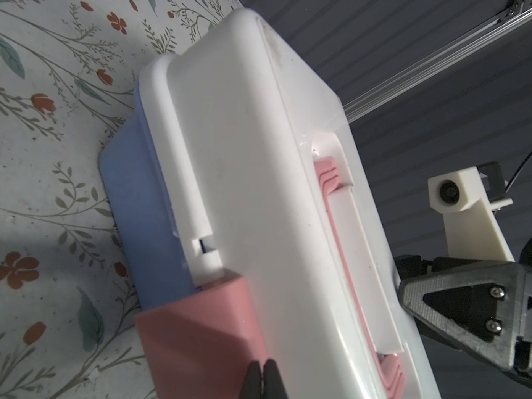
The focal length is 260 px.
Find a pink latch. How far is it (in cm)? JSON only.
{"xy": [197, 329], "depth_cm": 9.8}
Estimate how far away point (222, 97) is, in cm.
10.4
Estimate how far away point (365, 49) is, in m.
0.616
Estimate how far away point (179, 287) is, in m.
0.134
